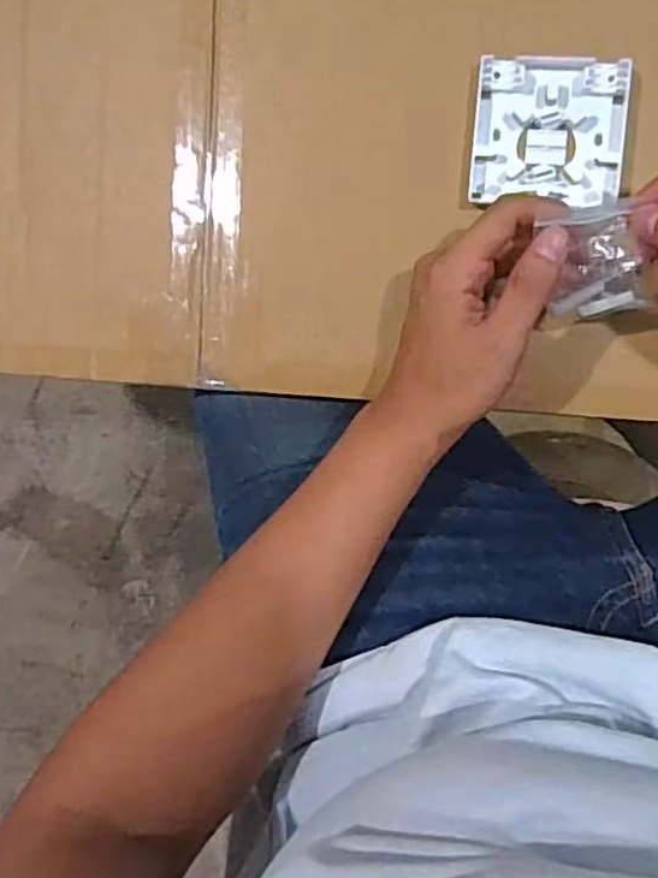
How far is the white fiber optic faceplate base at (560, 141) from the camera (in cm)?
44.3
